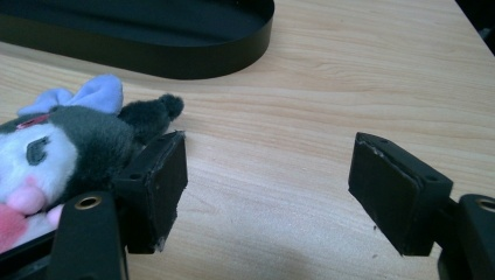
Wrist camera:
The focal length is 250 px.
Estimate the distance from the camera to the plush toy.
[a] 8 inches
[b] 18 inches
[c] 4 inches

c

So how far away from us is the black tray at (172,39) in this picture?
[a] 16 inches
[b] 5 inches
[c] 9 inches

c

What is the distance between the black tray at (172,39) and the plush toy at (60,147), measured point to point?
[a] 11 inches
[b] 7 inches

b

